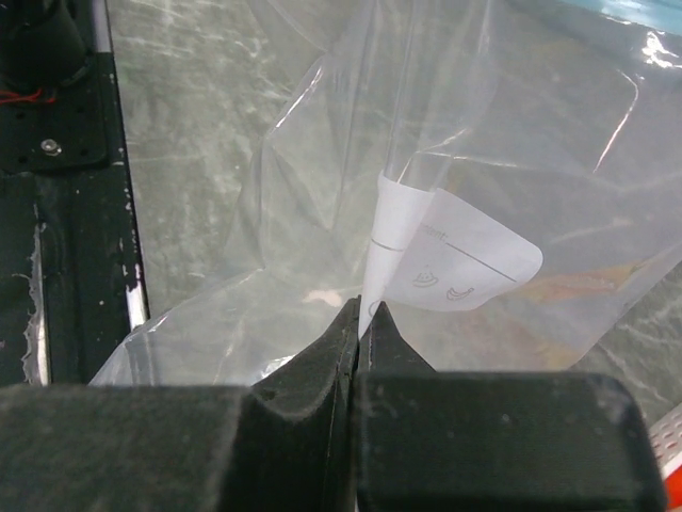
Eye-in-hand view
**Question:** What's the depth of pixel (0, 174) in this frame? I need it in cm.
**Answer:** Estimated at 36.0 centimetres.

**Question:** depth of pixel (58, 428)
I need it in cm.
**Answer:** 3.4 centimetres or so.

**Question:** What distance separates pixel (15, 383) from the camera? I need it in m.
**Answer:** Approximately 0.308 metres.

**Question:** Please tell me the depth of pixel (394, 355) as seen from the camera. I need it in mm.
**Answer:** It's roughly 95 millimetres from the lens.

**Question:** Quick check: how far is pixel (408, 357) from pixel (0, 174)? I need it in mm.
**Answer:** roughly 382 millimetres

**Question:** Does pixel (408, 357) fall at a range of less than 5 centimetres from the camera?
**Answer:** nope

